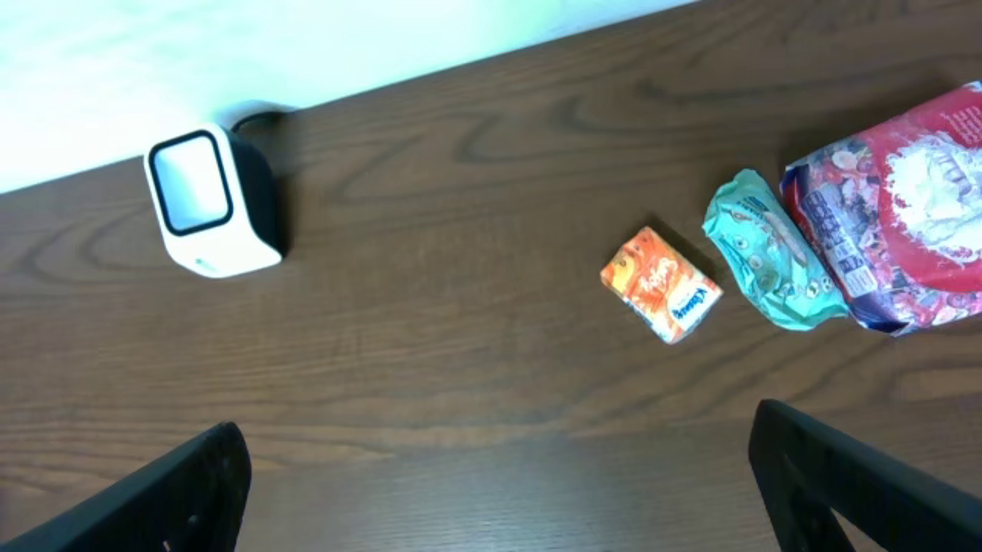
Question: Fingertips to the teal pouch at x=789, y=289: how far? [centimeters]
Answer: 30.8cm

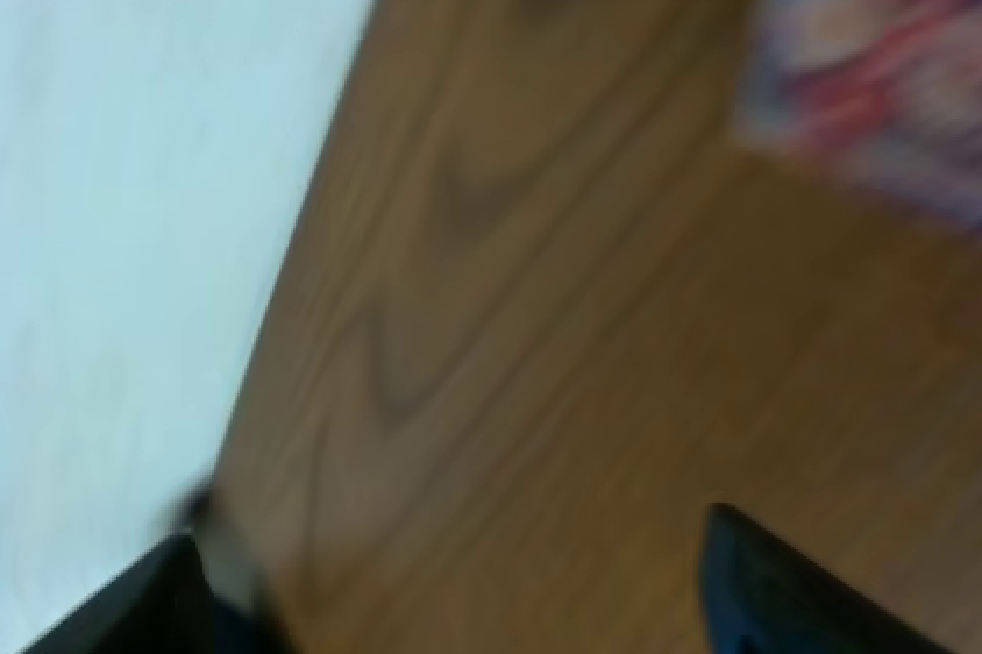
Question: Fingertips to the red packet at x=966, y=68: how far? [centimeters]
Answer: 15.1cm

